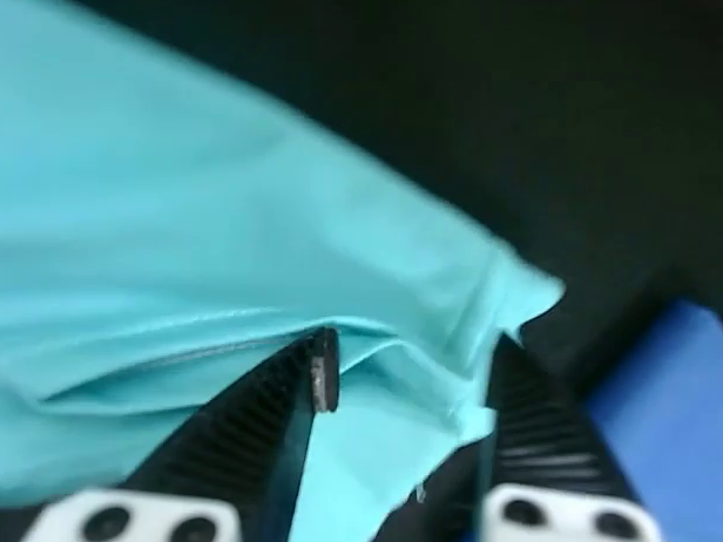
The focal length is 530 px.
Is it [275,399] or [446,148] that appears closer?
[275,399]

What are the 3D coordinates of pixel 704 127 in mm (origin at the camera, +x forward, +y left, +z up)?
(175, -112, 47)

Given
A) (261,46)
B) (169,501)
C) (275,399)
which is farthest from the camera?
(261,46)

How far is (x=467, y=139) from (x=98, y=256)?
11.4 cm

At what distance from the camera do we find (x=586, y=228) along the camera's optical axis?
178 millimetres

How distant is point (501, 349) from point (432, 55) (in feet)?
0.297

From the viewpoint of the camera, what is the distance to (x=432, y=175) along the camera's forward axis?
0.167 metres

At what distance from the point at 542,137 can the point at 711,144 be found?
5.9cm

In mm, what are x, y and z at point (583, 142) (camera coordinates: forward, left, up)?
(171, -71, 41)

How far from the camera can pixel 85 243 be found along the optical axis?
0.148 m

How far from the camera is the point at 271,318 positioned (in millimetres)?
156

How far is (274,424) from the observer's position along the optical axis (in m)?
0.098

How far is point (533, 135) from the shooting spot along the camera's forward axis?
16.8cm

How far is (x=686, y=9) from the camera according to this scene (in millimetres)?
165

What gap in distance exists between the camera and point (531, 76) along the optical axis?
0.164 meters

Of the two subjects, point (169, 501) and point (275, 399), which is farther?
point (275, 399)

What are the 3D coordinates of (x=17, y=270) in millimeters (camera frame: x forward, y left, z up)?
(146, 95, 0)

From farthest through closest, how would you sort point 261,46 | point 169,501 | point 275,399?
point 261,46, point 275,399, point 169,501

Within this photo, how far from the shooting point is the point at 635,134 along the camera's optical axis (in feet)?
0.566

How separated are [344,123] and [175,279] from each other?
2.67 inches

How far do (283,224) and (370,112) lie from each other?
43 mm

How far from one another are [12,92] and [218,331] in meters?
0.083
